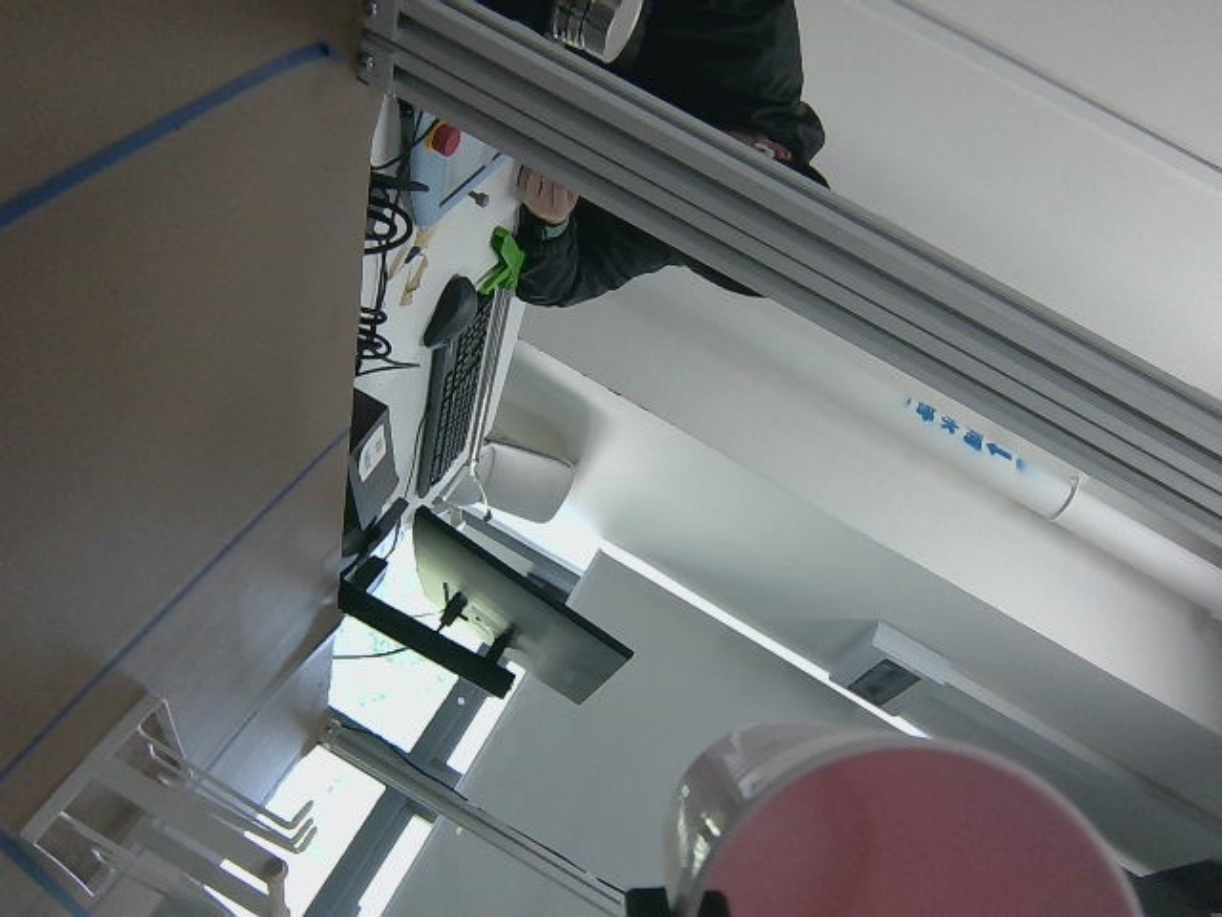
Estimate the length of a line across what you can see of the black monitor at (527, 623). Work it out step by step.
Actual size ≈ 30.9 cm
Opposite edges: (414, 549), (608, 676)
Size in the image = √((608 − 414)² + (676 − 549)²) = 232 px
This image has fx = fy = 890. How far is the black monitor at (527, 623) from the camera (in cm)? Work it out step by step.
Distance = focal length × actual size / size in the image = 890 × 30.9 / 232 = 118.5 cm
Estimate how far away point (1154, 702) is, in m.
2.354
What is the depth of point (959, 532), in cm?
246.6
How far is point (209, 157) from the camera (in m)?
0.441
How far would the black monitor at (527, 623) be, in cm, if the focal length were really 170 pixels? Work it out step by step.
Distance = focal length × actual size / size in the image = 170 × 30.9 / 232 = 22.6 cm
